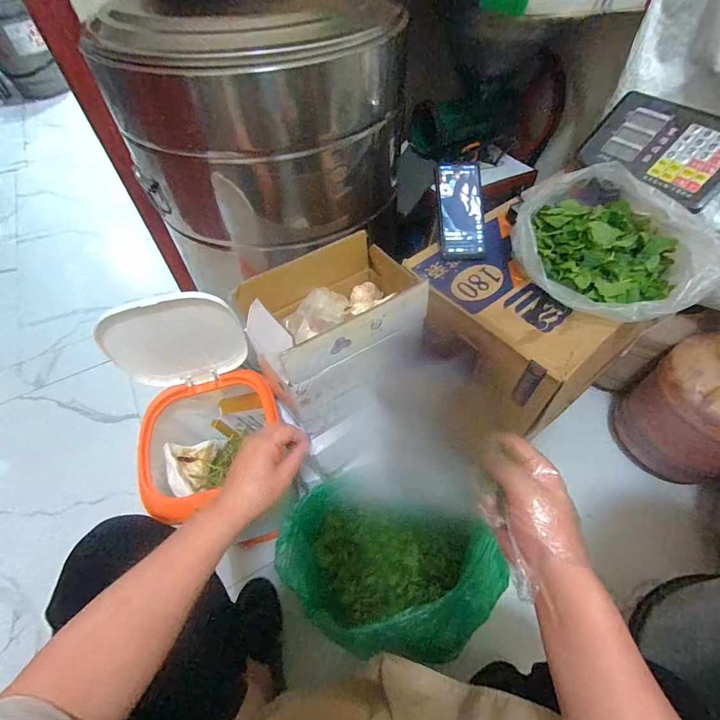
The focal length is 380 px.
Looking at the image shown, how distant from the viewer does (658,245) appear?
539mm

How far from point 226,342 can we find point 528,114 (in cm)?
86.0

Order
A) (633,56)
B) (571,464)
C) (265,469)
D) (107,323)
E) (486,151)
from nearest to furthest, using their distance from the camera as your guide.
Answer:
(265,469) → (107,323) → (633,56) → (486,151) → (571,464)

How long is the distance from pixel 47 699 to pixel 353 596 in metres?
0.510

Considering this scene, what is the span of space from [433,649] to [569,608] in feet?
1.401

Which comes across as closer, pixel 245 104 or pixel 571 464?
pixel 245 104

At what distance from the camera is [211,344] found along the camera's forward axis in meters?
0.663

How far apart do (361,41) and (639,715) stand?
2.575 ft

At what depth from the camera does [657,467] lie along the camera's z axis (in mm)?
897

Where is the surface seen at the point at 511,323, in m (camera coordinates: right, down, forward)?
(0.223, -0.054, 0.556)

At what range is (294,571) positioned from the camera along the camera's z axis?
0.642 metres

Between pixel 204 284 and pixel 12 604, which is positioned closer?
pixel 204 284

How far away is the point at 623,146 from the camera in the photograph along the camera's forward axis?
2.195 ft

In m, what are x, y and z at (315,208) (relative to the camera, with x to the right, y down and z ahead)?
(-0.078, -0.267, 0.665)

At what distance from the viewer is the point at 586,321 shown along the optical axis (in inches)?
21.36

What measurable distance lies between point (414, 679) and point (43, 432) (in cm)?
124.8

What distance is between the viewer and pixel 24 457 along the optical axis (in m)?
1.138

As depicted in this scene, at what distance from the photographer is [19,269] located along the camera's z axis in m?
1.696

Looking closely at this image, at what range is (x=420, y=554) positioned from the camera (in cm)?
76.2

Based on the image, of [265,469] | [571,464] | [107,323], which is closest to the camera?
[265,469]

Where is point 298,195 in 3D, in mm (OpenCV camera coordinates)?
(-105, -282, 648)

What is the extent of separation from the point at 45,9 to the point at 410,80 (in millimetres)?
653

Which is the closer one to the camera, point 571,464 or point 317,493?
point 317,493
